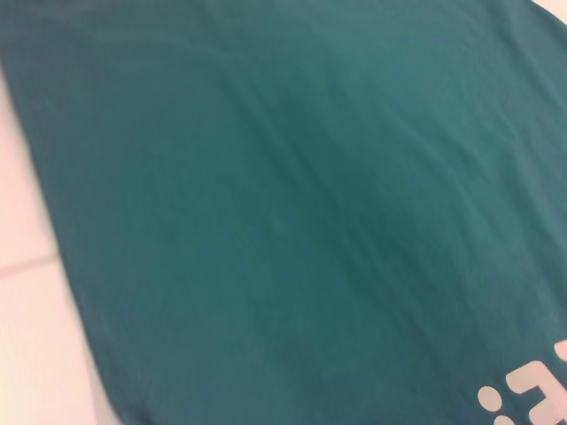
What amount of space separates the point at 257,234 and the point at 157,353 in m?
0.097

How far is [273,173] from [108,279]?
13.0 cm

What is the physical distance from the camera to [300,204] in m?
0.355

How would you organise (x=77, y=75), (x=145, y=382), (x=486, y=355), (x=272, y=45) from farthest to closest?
(x=272, y=45)
(x=77, y=75)
(x=486, y=355)
(x=145, y=382)

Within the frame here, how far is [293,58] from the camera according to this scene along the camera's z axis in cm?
45.1

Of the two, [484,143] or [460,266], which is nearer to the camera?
[460,266]

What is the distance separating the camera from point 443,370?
0.298 metres

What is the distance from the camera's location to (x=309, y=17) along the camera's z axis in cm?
49.3

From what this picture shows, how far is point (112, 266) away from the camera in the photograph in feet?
1.005

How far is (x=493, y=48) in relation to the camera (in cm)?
50.2

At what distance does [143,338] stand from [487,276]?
0.211 meters

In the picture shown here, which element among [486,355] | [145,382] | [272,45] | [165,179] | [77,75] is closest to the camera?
[145,382]

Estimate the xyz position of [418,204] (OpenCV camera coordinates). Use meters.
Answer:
(0.096, -0.008, 0.371)

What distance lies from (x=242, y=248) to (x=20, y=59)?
22.9 cm

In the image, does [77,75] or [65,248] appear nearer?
[65,248]

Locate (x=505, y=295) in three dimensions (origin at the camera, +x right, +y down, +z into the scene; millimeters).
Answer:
(140, 49, 335)

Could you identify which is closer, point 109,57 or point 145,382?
point 145,382

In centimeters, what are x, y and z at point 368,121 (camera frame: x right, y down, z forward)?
(7.0, -7.3, 41.7)

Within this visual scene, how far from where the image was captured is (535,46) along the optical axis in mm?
510

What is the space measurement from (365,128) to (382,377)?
19.5cm

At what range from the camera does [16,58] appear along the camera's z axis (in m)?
0.403

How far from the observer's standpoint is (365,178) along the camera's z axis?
1.243 feet

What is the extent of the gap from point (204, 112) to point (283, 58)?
9.6cm
